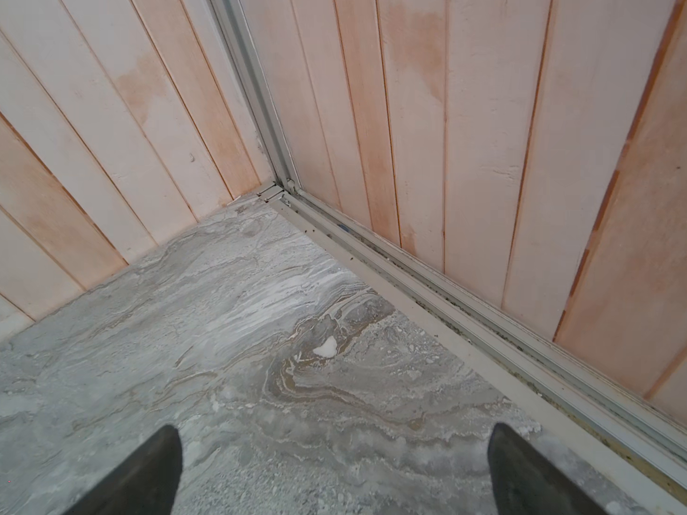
Q: What distance is point 113,13 from the camera at (inches)?
A: 14.3
Q: If you measured from the camera, how much farther would point 367,224 be than point 529,473 (inches)?
A: 14.1
Q: Less than 5 inches from the camera: is that where point 443,418 is? (yes/no)
A: No
Q: In this picture, how far from the camera is point 26,174 (inches)?
A: 14.8
